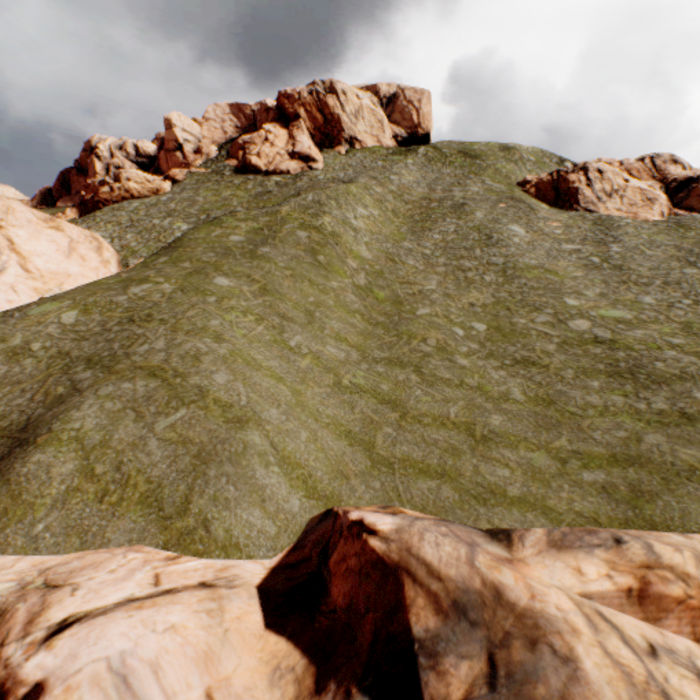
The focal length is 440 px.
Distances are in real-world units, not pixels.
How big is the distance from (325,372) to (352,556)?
35.8 ft

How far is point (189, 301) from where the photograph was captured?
20983 millimetres

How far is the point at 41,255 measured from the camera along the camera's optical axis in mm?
25031

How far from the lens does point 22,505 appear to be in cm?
1128

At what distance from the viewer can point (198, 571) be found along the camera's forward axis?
32.7 feet

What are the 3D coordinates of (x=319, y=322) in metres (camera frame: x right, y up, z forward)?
(-1.53, 1.44, 23.02)

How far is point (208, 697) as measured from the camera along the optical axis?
7553mm

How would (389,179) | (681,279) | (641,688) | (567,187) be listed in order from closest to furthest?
(641,688) → (681,279) → (567,187) → (389,179)

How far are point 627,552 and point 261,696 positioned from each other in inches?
305

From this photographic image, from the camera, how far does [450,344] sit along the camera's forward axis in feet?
77.2

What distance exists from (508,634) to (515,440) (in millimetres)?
9816

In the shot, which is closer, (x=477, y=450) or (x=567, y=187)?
(x=477, y=450)

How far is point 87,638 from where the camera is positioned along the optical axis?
749cm

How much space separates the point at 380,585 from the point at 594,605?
4247mm

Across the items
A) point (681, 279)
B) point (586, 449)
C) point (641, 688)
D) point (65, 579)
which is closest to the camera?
point (641, 688)

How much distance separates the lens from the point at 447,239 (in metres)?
38.2

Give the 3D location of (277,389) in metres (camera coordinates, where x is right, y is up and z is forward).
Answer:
(-2.62, -1.45, 16.15)

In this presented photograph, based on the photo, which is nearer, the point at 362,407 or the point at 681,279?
the point at 362,407

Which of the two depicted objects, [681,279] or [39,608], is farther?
[681,279]

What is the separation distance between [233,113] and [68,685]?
82293mm

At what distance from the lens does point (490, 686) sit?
6.72m

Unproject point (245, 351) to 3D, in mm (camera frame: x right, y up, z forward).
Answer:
(-4195, -55, 18000)

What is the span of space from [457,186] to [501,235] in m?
20.0
